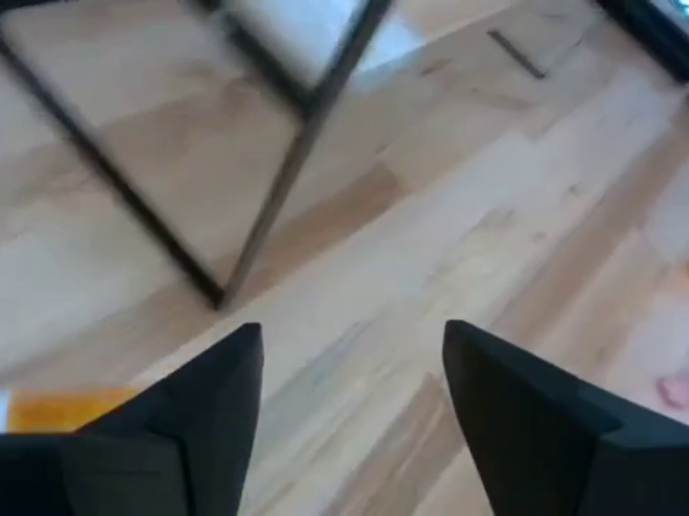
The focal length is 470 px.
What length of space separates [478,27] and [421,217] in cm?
25.6

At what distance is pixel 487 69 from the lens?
43.8 cm

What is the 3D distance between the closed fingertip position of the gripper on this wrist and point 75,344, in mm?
153

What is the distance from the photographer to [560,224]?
37.7 centimetres

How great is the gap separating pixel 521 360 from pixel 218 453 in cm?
5.4

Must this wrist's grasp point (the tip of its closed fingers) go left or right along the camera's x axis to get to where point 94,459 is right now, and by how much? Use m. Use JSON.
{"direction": "left", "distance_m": 0.024}

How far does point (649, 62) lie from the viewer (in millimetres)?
589

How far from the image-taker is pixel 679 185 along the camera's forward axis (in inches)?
18.90

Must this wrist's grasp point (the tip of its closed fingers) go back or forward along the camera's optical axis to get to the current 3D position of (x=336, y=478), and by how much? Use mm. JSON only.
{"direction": "forward", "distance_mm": 111}

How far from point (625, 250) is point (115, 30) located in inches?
16.37

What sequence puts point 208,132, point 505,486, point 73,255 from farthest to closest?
point 208,132
point 73,255
point 505,486

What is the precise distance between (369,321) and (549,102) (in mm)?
317

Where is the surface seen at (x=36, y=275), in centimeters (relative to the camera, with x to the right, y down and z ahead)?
(-14.3, 0.8, 20.5)

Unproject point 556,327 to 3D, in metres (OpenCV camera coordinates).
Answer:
(0.143, 0.047, 0.325)

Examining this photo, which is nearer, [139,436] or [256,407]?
[139,436]

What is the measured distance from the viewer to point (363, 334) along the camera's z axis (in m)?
0.261

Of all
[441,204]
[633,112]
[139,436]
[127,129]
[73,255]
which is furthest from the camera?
[633,112]

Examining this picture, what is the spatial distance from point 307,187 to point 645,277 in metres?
0.288

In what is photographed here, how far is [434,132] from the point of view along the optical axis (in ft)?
1.204

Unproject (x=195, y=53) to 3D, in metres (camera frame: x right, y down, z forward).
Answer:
(-0.100, -0.137, 0.305)

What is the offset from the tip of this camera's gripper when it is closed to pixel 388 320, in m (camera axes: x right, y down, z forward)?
(0.023, 0.016, 0.163)

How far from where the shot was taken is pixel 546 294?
1.099ft

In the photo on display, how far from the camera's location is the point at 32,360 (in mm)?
189

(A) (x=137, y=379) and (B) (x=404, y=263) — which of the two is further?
(B) (x=404, y=263)

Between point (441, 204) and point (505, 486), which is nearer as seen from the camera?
point (505, 486)

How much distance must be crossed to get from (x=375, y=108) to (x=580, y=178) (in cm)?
19.8

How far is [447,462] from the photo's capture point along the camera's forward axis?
248 mm
